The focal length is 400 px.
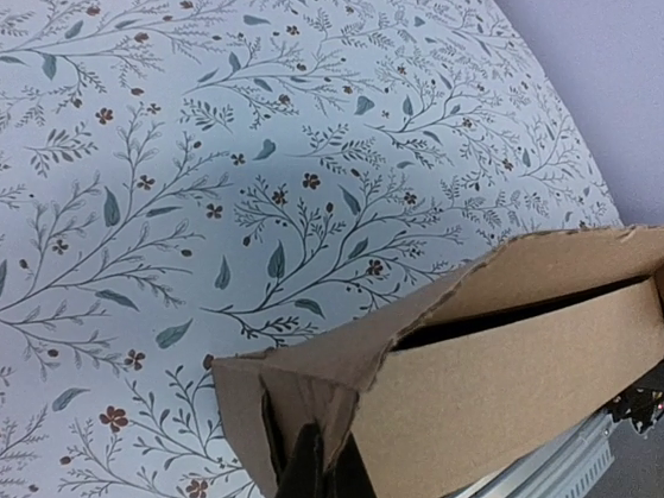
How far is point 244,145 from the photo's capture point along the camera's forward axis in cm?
34.7

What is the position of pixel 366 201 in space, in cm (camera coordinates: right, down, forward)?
(3.2, -4.4, 37.7)

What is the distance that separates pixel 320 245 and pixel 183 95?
0.189 meters

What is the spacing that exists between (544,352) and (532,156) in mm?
445

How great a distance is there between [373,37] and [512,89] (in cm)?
24.7

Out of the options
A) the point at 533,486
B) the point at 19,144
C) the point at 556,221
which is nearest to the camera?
the point at 19,144

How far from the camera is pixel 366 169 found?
1.276ft

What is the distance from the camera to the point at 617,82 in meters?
0.557

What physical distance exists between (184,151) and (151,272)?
11.0cm

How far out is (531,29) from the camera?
68.0 cm

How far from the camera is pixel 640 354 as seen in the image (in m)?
0.185

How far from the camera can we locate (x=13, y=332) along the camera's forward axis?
227 mm

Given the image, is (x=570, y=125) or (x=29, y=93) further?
(x=570, y=125)

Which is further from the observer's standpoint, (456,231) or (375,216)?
(456,231)

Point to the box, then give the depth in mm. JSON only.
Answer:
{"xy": [506, 347], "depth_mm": 146}

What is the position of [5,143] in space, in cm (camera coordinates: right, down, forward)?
(-28.0, -8.8, 26.1)

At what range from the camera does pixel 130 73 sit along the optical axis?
12.84 inches

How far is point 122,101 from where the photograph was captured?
1.034 feet
